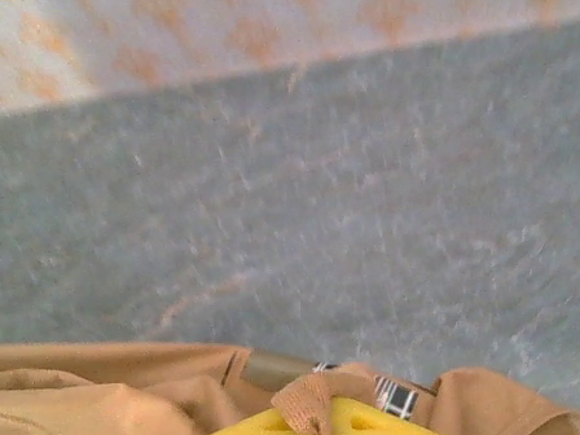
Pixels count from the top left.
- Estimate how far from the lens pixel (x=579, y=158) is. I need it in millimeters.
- Around 387 mm
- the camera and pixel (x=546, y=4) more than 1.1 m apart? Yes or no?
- No
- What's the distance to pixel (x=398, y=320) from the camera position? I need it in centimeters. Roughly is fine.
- Around 38 cm
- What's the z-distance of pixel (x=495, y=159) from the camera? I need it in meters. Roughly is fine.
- Around 0.41 m
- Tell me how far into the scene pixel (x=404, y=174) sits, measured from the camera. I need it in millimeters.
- Around 438 mm
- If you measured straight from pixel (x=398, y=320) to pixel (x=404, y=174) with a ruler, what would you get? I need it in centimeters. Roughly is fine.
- Around 13 cm
